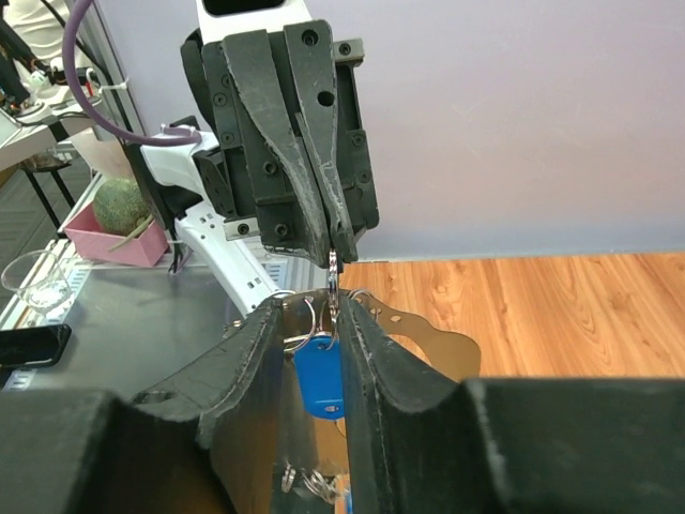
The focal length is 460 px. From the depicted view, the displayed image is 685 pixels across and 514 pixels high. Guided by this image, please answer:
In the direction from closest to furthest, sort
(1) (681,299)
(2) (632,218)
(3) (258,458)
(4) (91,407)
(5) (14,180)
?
(4) (91,407), (3) (258,458), (1) (681,299), (2) (632,218), (5) (14,180)

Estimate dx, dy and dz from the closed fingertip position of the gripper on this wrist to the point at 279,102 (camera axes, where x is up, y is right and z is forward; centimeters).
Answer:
(8.2, -1.1, 4.2)

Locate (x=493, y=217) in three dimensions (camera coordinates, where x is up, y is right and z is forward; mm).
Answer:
(68, 260, 810)

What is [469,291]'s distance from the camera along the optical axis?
2.483ft

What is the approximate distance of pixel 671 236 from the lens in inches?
32.74

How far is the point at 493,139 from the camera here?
0.710 meters

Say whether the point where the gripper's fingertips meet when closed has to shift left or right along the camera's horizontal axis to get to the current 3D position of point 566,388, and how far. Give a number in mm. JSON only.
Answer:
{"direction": "right", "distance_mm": 32}

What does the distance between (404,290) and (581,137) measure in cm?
35.2

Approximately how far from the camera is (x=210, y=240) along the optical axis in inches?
21.45

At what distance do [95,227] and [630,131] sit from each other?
92.3 centimetres

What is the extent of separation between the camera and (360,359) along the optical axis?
0.094 meters

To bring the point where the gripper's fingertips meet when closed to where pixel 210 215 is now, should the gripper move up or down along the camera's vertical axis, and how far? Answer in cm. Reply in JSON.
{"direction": "up", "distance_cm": 6.8}

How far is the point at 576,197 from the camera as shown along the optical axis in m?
0.780

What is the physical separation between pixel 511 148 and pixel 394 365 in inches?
27.65

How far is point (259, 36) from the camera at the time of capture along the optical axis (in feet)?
0.647

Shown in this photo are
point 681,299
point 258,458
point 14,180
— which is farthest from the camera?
point 14,180

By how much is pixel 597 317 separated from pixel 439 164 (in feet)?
1.084

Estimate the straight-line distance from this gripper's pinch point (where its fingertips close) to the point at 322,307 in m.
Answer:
0.014

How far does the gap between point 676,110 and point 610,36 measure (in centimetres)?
16.5

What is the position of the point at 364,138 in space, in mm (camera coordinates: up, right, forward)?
(58, 10, 228)

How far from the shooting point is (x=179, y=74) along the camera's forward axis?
63.2cm

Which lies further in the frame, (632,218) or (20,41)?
(20,41)

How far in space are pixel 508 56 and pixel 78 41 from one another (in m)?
0.571

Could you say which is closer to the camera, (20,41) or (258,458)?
(258,458)

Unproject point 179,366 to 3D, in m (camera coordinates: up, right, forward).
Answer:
(-0.165, -0.246, 0.676)

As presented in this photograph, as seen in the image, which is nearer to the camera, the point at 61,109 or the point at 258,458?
the point at 258,458

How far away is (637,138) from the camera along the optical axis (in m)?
0.707
